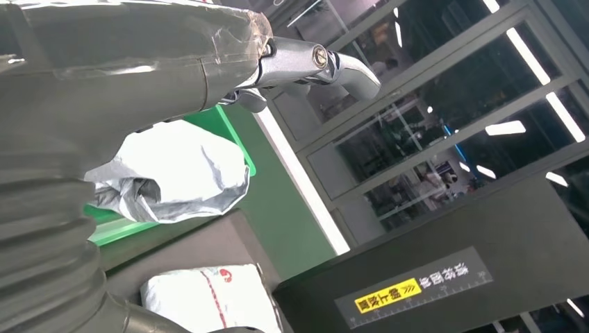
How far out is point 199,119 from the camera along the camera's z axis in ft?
1.605

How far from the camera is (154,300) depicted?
0.300m
